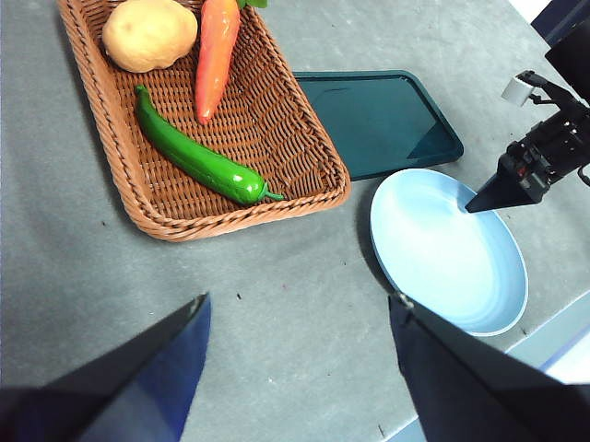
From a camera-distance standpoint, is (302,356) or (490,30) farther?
(490,30)

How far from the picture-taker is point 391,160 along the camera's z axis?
506 millimetres

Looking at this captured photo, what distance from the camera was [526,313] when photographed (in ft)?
1.552

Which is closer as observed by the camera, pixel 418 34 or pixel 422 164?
pixel 422 164

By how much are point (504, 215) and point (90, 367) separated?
22.02 inches

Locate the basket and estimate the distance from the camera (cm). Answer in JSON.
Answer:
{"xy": [303, 199], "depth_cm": 34.2}

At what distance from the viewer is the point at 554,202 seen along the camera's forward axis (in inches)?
24.09

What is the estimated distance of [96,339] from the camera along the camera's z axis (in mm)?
294

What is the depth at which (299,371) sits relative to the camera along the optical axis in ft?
1.111

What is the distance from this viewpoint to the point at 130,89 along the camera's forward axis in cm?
40.7

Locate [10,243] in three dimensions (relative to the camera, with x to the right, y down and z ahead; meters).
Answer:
(-0.210, 0.016, 0.303)

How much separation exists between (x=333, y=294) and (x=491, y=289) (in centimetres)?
19.8

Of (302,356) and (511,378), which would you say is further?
(302,356)

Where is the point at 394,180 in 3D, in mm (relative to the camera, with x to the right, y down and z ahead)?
(103, -46, 468)

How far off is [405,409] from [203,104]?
0.332 m

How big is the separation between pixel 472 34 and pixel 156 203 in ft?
2.317

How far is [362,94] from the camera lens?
0.552 metres

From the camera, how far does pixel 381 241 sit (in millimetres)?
432
